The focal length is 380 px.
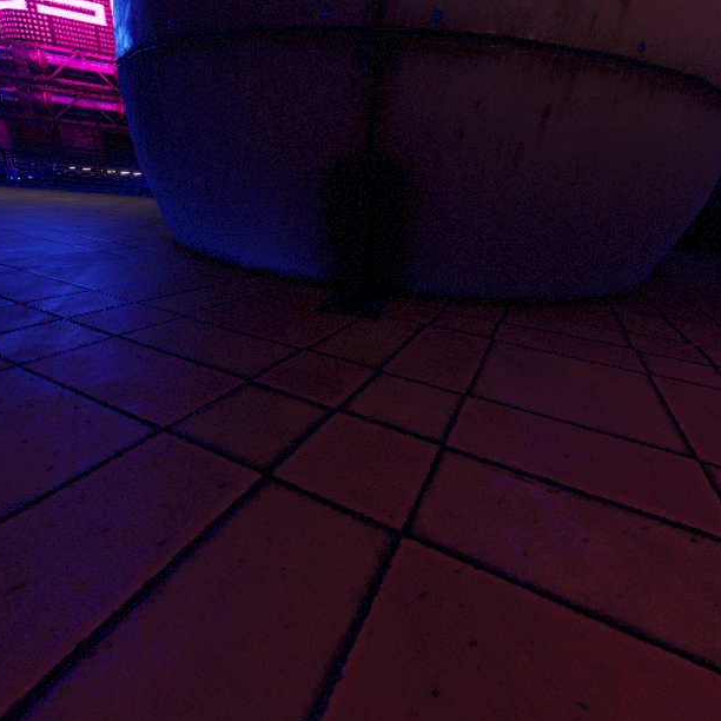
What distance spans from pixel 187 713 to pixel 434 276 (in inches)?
118

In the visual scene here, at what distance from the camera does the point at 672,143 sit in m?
2.81

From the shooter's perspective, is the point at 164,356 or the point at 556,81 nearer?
the point at 164,356

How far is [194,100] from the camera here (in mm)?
2936

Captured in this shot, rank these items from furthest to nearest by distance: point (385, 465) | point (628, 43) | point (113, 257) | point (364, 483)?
1. point (113, 257)
2. point (628, 43)
3. point (385, 465)
4. point (364, 483)

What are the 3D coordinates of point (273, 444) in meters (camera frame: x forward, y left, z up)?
(1.30, 0.30, -0.29)

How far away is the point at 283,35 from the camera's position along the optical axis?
8.04 ft

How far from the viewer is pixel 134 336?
203cm

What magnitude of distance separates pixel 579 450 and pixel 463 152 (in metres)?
2.11

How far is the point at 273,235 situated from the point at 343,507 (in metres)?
2.75

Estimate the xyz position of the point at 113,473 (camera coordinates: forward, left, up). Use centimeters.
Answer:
(112, 73, -33)

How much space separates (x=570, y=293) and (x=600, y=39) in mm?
1904

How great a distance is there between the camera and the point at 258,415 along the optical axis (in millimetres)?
1452

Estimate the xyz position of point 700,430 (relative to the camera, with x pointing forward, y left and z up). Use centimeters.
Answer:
(163, -148, -31)

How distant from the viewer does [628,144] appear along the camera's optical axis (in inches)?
106

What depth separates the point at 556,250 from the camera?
10.2 feet

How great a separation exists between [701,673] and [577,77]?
3.03m

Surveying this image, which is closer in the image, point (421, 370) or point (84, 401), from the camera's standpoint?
point (84, 401)

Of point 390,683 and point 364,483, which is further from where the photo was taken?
point 364,483

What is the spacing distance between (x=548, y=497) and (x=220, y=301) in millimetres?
2387

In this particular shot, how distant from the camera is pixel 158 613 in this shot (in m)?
0.78

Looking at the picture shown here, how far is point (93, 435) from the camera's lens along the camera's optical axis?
49.8 inches

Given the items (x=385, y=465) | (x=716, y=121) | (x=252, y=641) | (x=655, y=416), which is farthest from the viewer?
(x=716, y=121)
